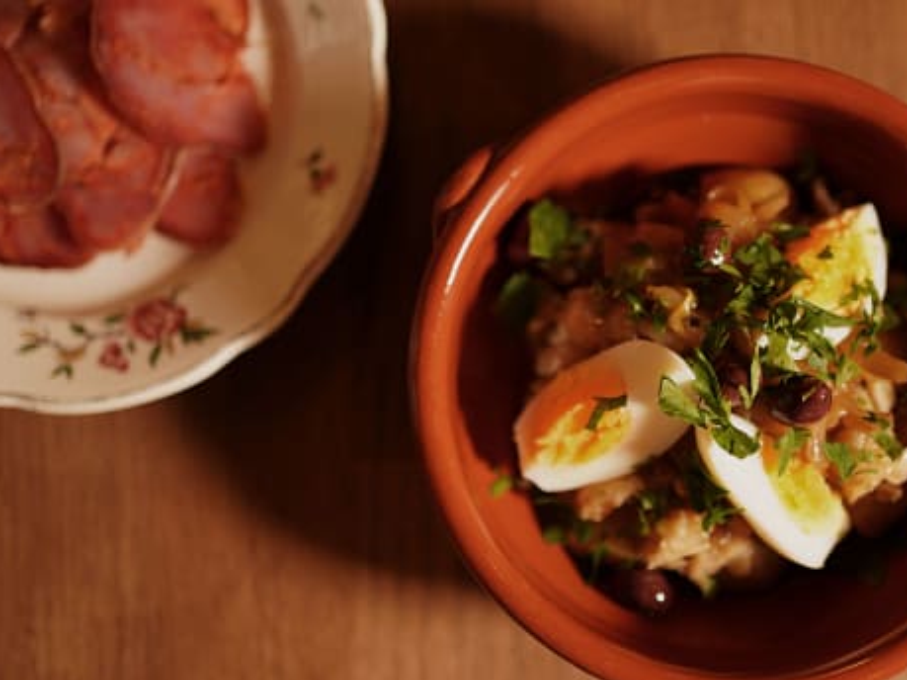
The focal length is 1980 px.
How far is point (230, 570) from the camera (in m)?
0.625
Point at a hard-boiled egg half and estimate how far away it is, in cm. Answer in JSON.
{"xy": [599, 418], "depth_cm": 52.7}
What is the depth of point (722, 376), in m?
0.515
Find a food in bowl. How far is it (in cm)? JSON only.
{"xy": [732, 376], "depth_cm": 51.4}
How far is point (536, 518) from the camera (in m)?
0.574
